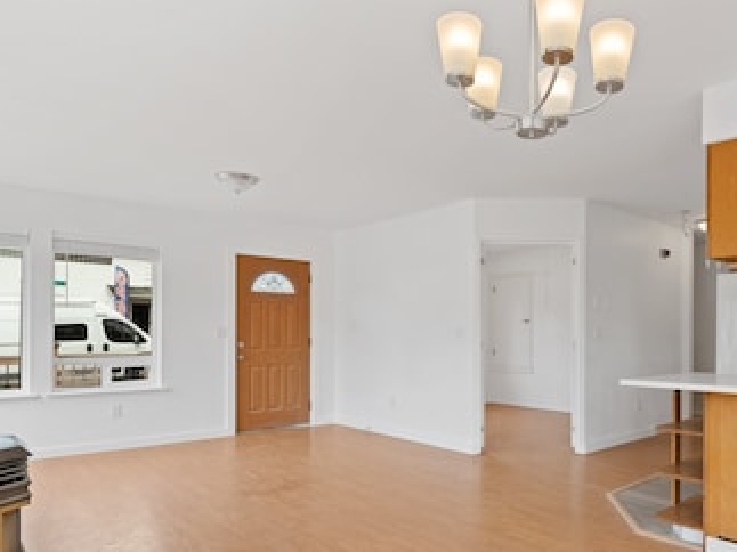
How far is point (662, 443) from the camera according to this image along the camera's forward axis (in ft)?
17.6

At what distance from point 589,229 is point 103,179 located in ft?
14.4

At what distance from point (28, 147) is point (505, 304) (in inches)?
245

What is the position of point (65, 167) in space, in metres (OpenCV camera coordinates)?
(-2.30, -0.82, 5.43)

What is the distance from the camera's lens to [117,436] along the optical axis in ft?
20.9

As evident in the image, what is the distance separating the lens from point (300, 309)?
7539 mm

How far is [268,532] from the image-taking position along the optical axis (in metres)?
3.53

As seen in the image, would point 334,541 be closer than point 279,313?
Yes

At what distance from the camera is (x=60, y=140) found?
4.68m

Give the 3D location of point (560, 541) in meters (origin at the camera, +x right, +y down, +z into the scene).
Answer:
(1.10, 1.53, 2.99)

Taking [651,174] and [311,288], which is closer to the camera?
[651,174]

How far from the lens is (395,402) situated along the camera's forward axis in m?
6.59

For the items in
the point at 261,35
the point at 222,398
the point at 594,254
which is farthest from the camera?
the point at 222,398

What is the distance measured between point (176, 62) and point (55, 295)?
385 cm

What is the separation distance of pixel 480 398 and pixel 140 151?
138 inches

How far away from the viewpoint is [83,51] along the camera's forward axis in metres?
3.21

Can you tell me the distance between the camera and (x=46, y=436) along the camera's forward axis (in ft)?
19.9

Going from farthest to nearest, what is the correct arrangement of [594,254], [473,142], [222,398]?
1. [222,398]
2. [594,254]
3. [473,142]

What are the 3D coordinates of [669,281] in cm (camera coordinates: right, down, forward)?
(362, 6, 625)

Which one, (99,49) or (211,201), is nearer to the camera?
(99,49)

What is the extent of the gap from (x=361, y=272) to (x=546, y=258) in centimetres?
289

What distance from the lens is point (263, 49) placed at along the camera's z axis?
117 inches

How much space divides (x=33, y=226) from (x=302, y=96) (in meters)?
3.80
